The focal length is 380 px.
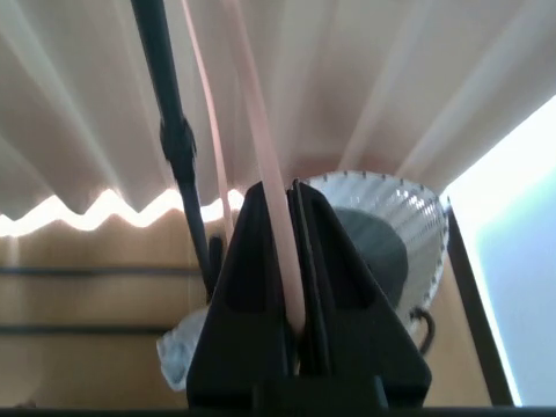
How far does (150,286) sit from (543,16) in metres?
1.01

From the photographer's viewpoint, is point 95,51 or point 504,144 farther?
point 504,144

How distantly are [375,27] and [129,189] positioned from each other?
2.359 ft

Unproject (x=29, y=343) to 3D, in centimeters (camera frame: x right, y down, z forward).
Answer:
(-61.4, 33.5, 89.2)

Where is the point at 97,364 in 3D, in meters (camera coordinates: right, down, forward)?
(-0.447, 0.389, 0.909)

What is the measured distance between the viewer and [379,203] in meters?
0.78

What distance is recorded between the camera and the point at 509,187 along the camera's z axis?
885 mm

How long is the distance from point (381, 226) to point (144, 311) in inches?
25.48

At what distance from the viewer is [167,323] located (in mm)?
986

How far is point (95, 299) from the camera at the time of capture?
38.17 inches

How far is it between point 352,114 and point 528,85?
0.33 m

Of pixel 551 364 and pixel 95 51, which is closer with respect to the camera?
pixel 95 51

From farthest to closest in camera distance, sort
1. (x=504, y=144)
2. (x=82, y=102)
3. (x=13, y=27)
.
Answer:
1. (x=504, y=144)
2. (x=82, y=102)
3. (x=13, y=27)

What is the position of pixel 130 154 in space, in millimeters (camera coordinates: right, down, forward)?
(-338, -124, 850)

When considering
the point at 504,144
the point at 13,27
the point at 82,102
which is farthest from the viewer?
the point at 504,144

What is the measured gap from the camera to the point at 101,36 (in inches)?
21.36

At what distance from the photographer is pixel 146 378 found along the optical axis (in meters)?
0.92

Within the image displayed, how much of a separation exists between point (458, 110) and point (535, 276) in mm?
397

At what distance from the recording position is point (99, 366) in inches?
35.76

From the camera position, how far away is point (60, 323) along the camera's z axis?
93.6cm

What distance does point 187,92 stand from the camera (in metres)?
0.67

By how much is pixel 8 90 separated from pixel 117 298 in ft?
1.92

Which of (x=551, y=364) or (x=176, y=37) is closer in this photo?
(x=176, y=37)
